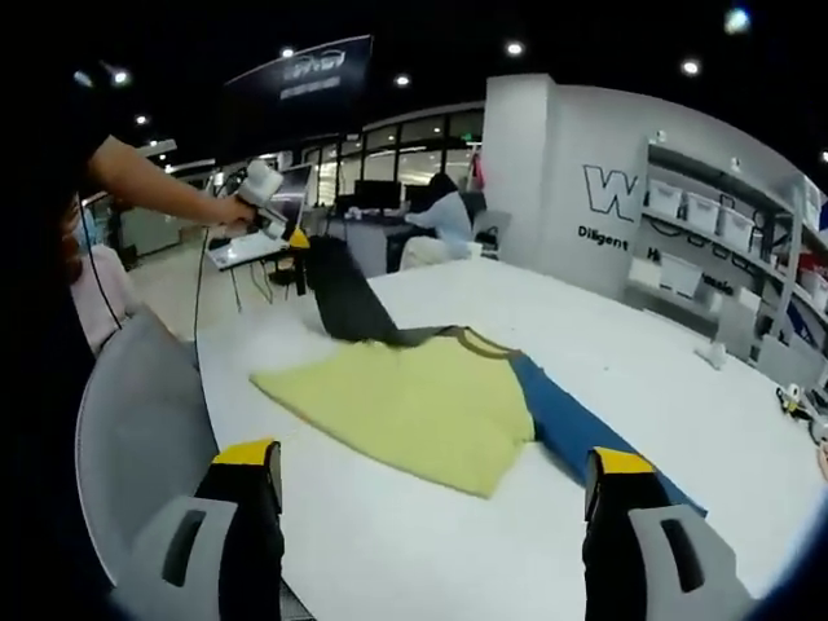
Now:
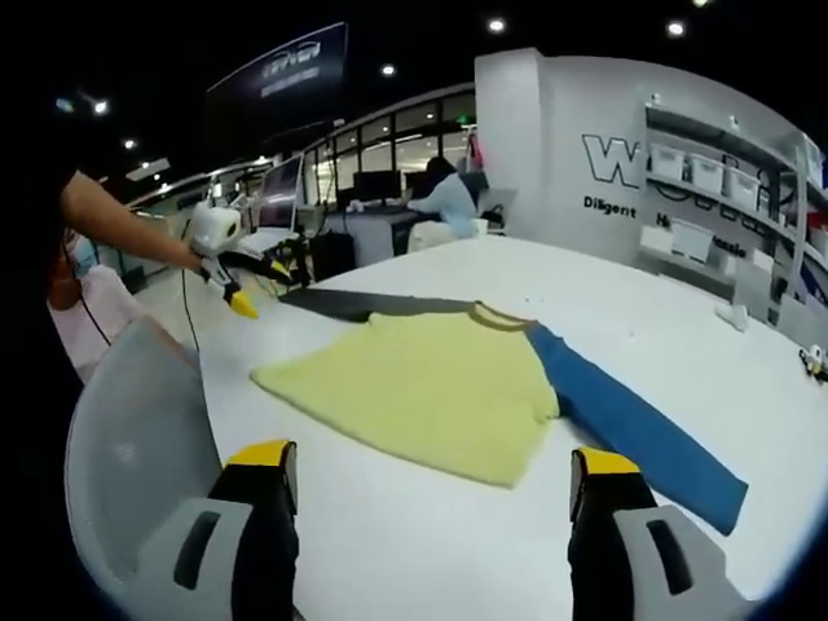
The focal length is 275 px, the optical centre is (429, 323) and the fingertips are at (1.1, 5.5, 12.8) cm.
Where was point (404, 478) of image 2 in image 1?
[390, 482]
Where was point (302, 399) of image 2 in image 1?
[298, 404]
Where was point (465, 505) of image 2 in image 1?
[446, 510]
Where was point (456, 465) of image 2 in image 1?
[437, 474]
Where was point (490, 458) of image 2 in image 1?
[469, 471]
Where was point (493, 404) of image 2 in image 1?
[476, 424]
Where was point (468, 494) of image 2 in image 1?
[447, 502]
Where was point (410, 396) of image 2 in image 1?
[400, 411]
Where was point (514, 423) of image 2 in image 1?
[492, 443]
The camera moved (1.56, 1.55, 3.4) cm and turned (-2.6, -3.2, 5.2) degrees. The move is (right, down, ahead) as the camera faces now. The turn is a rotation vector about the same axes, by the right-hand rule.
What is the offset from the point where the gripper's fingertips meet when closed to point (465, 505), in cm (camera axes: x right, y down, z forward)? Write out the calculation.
Match in image 1: (446, 510)
Lens distortion: too large to triangulate
Depth by eye ~ 19.6 cm
Right of the camera ~ 3.1 cm
Down from the camera ~ 15.5 cm
Offset = (right, down, depth) - fingertips = (3.1, 15.5, 19.6) - (1.1, 5.5, 12.8) = (2.0, 10.0, 6.8) cm
Is that point where the fingertips would close? no
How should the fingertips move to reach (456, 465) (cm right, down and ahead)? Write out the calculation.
Match in image 1: (437, 474)
Lens distortion: too large to triangulate
Depth by eye ~ 23.3 cm
Right of the camera ~ 2.5 cm
Down from the camera ~ 13.3 cm
Offset = (right, down, depth) - fingertips = (2.5, 13.3, 23.3) - (1.1, 5.5, 12.8) = (1.4, 7.8, 10.5) cm
Is that point where the fingertips would close? no
